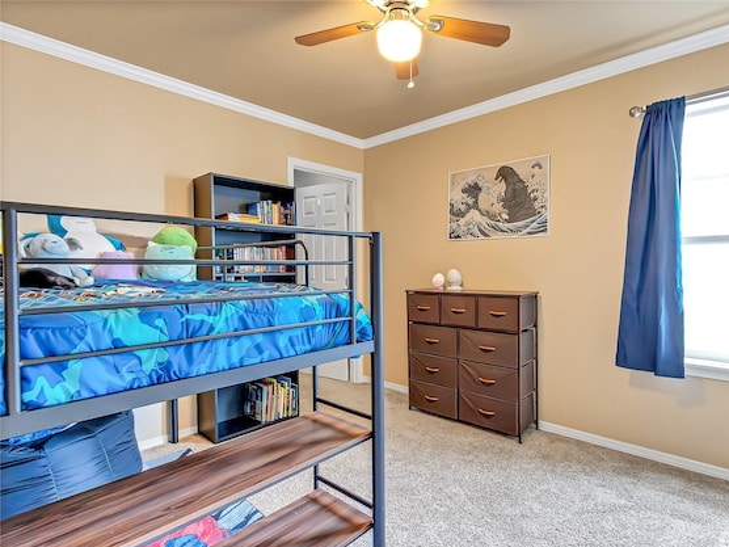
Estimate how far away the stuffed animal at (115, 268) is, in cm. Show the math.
Opposite edges: (92, 269), (138, 269)
Real size ≈ 26.6 cm
Size in the image = 138 − 92 = 46 px
Focal length ≈ 400 px
Depth = focal length × real size ÷ size in the image = 400 × 26.6 ÷ 46 = 231.3 cm
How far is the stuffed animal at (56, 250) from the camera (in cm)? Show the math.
Opposite edges: (20, 245), (92, 278)
Real size ≈ 35.0 cm
Size in the image = √((92 − 20)² + (278 − 245)²) = 79 px
Depth = focal length × real size ÷ size in the image = 400 × 35.0 ÷ 79 = 177.2 cm
